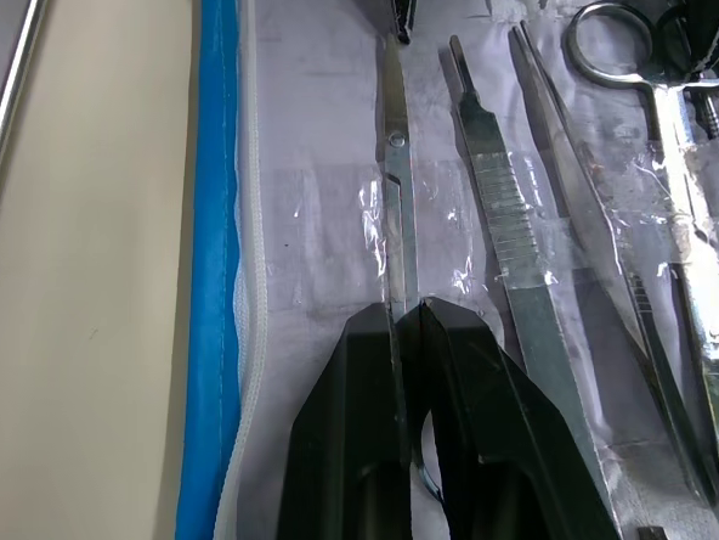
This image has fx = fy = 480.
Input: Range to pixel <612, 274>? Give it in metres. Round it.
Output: 0.10 m
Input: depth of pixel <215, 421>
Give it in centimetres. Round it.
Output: 9 cm
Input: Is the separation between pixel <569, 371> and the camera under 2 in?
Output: no
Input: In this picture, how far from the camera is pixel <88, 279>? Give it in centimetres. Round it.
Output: 11 cm
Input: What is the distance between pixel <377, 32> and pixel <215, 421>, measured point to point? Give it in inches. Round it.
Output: 4 in
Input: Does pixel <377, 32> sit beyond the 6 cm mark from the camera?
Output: yes
